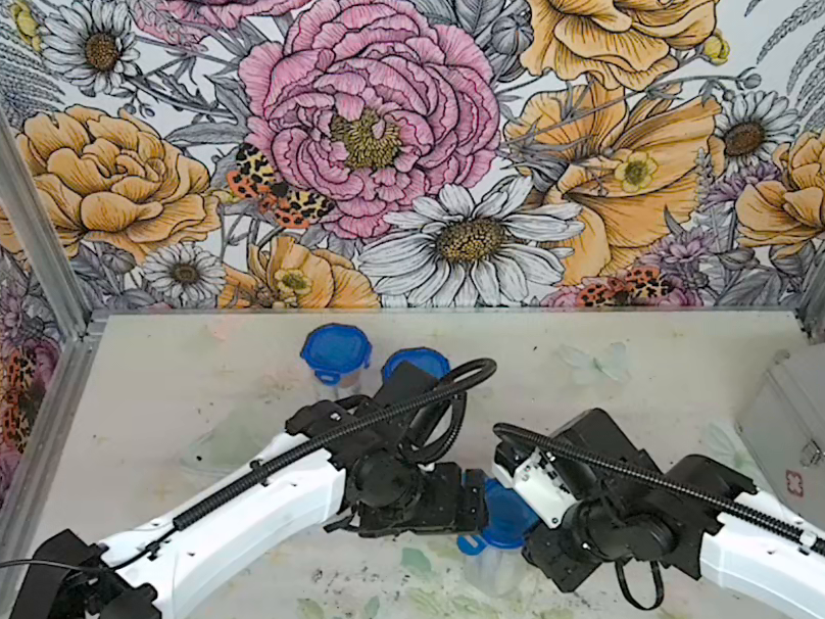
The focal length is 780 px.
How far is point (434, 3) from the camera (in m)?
0.907
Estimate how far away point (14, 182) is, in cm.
105.4
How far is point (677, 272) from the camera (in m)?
1.230
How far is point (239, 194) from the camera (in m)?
1.106
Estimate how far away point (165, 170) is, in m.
1.074
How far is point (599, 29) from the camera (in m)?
0.933
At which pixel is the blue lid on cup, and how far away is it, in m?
(333, 349), 1.009 m
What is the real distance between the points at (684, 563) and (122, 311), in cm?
100.7
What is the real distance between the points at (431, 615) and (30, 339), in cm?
71.3
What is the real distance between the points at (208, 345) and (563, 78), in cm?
64.8
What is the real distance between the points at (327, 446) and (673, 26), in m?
0.695
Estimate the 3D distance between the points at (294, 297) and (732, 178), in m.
0.681
